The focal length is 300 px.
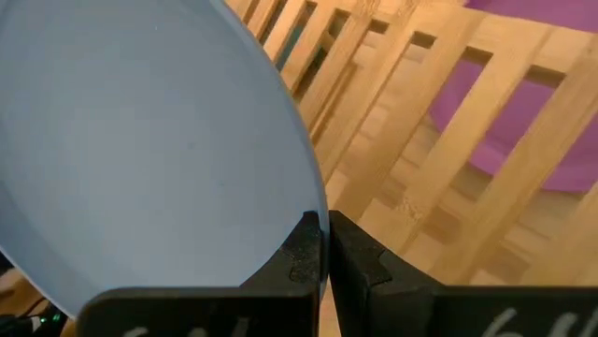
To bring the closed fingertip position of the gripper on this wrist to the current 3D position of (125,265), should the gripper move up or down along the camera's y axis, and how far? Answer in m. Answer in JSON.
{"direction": "down", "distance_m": 0.030}

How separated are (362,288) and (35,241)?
0.592 ft

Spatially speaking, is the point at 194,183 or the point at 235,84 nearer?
the point at 235,84

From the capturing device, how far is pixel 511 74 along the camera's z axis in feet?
0.404

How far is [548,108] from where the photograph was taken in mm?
115

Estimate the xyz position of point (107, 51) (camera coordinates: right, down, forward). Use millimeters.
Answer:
(-72, -46, 116)

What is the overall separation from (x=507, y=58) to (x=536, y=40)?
11 millimetres

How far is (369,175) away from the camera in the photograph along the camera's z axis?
152 millimetres

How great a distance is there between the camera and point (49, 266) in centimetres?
16.0

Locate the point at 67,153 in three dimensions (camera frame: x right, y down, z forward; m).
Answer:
(-0.110, -0.008, 0.145)

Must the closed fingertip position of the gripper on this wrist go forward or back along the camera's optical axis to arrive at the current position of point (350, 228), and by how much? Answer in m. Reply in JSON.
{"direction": "back", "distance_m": 0.020}

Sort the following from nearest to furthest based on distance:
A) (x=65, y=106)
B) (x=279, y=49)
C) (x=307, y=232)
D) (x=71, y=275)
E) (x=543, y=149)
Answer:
(x=307, y=232) → (x=543, y=149) → (x=65, y=106) → (x=71, y=275) → (x=279, y=49)

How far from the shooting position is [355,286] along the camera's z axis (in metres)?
0.071

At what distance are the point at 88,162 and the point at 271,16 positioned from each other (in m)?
0.146

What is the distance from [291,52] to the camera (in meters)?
0.187

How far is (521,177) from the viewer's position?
117mm

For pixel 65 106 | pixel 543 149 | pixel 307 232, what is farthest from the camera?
pixel 65 106

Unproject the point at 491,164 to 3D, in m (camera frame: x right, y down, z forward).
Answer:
(0.171, -0.006, 0.264)

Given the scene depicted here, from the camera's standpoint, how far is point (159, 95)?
117 millimetres

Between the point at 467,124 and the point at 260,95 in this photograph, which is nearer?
the point at 260,95

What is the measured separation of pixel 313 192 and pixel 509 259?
0.231 metres

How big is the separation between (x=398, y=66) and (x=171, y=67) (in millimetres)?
108

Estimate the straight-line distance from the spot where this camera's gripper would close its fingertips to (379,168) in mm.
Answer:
55

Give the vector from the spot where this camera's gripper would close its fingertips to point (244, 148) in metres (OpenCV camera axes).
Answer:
(-0.029, -0.027, 0.002)

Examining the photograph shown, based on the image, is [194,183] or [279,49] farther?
[279,49]

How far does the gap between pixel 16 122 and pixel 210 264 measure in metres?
0.115

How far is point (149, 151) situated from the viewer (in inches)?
5.15
